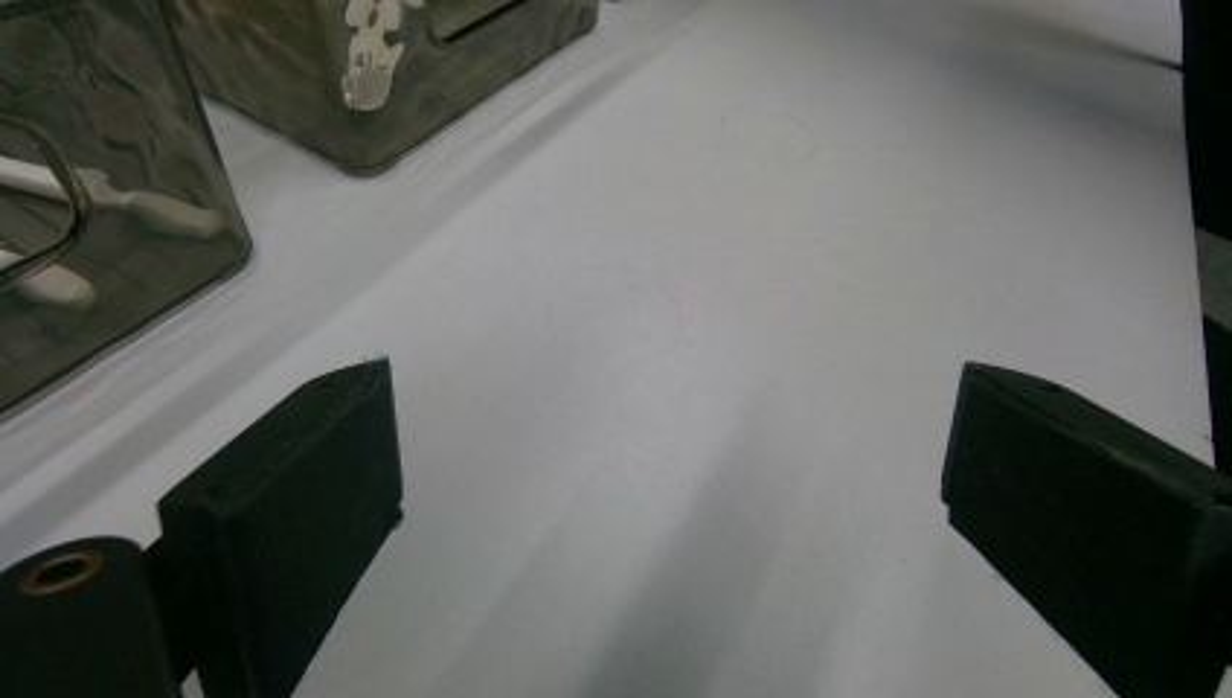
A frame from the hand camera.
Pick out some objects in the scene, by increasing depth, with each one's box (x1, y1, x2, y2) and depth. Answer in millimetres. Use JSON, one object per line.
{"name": "white plastic utensil", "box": [0, 250, 96, 311], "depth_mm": 137}
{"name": "transparent gray plastic bin", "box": [0, 0, 250, 413], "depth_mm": 138}
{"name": "white plastic utensil", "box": [0, 157, 227, 238], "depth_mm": 150}
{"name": "transparent gray plastic bin", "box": [171, 0, 599, 174], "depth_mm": 180}

